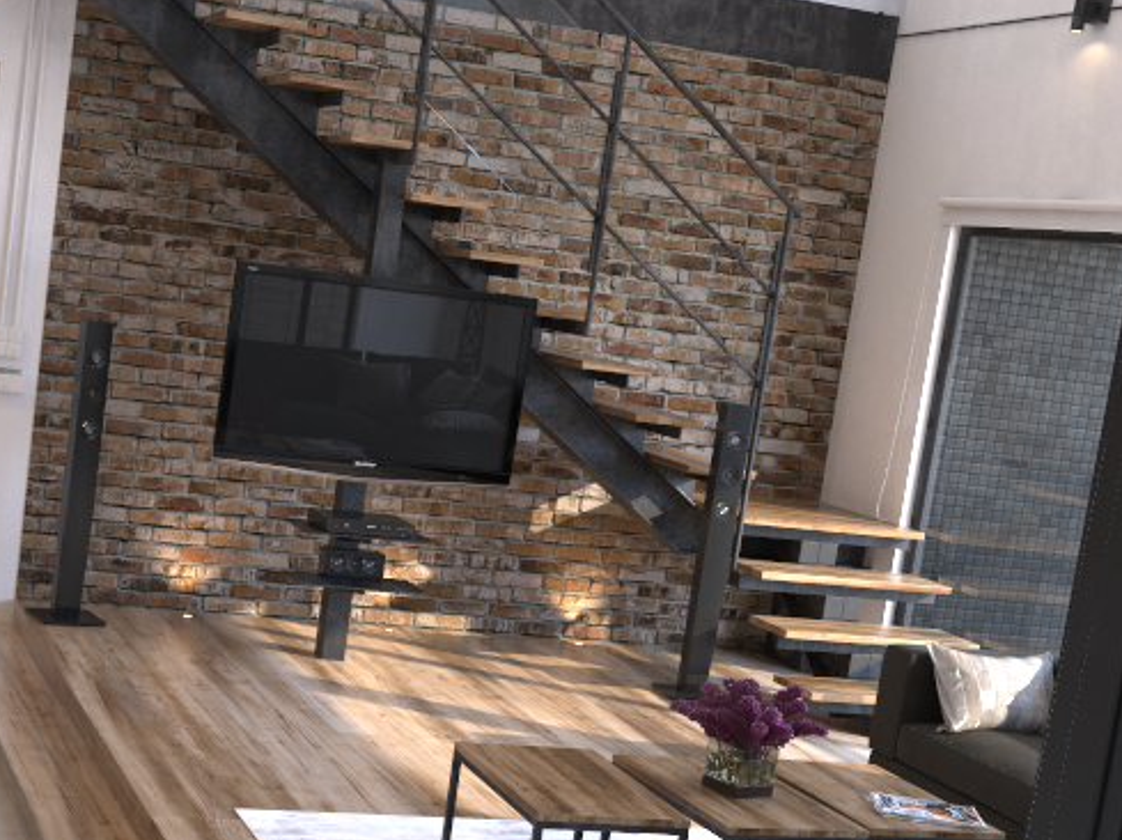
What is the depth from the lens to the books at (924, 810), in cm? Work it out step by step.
Edges: (870, 803), (981, 818)
Real span across the line of sight: about 29.3 cm
Apparent span = sqrt((981 - 870)^2 + (818 - 803)^2) = 112 px
Focal length: about 2030 px
Distance from the camera = focal length * real span / apparent span = 2030 * 29.3 / 112 = 531.1 cm
